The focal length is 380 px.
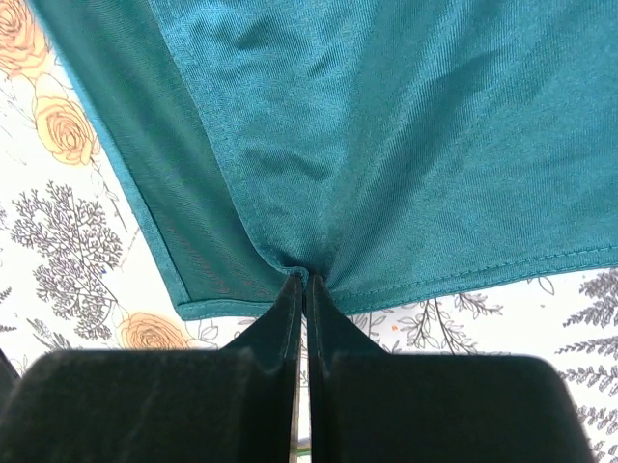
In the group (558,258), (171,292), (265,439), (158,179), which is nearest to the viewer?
(265,439)

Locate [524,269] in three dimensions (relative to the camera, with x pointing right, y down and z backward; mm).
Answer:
(75, 12, -131)

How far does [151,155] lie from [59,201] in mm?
54

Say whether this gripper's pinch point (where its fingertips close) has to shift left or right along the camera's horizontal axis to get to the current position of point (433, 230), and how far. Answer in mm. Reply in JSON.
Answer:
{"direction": "right", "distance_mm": 45}

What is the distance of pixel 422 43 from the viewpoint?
0.366 feet

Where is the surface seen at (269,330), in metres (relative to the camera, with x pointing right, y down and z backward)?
(-0.009, 0.022, -0.090)

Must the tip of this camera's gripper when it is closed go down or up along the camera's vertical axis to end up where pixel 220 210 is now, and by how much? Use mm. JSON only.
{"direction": "up", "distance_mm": 29}

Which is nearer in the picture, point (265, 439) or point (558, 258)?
point (265, 439)

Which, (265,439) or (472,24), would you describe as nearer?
(265,439)

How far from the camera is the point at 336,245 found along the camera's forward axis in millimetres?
141

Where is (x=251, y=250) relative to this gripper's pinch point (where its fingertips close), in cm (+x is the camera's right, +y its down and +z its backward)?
(-2.2, -1.3, -0.3)

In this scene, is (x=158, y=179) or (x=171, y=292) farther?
(x=171, y=292)

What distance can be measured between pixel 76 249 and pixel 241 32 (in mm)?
124

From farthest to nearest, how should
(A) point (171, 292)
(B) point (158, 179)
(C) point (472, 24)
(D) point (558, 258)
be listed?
1. (A) point (171, 292)
2. (B) point (158, 179)
3. (D) point (558, 258)
4. (C) point (472, 24)

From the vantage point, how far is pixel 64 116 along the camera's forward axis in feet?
0.479

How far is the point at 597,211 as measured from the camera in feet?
0.392

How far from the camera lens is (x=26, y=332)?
207 millimetres

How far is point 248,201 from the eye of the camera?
0.144 metres

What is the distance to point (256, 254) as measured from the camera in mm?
152

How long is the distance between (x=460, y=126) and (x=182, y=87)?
0.310 feet

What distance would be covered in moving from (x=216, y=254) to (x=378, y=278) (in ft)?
0.217

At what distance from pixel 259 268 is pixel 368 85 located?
0.081 meters

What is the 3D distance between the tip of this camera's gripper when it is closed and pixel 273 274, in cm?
1.5

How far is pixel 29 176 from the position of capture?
0.162 meters

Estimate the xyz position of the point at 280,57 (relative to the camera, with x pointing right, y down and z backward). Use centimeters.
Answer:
(-0.9, -5.8, -12.2)

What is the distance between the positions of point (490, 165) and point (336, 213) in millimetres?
53

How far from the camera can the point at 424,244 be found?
137 mm
